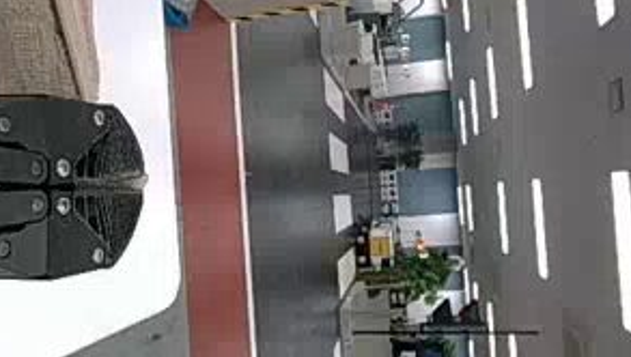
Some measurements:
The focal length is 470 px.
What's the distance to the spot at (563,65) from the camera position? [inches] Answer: 192 in
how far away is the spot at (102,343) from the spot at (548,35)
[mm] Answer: 5445 mm
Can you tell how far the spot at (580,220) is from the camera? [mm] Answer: 4714 mm
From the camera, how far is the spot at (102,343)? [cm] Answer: 162 cm
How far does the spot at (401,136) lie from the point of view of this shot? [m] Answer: 11.72 m
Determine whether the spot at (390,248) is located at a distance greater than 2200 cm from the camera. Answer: no
